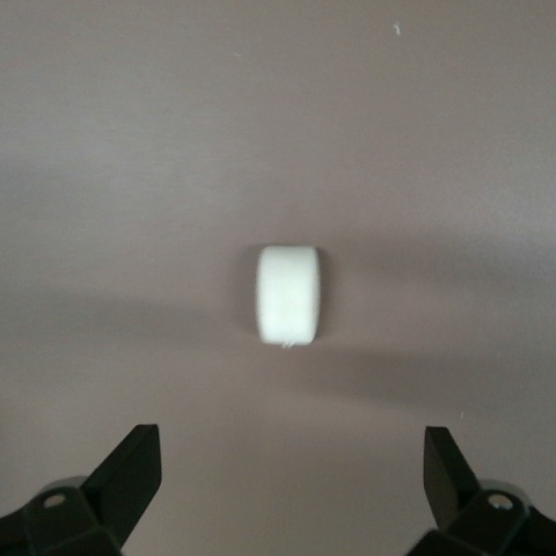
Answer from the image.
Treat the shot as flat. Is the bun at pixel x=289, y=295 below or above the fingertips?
above
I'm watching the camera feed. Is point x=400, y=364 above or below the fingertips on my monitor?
above
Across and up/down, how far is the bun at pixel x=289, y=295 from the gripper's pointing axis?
left by 0.8 centimeters / up by 4.5 centimeters
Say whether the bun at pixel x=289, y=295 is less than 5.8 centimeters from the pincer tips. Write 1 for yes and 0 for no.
0
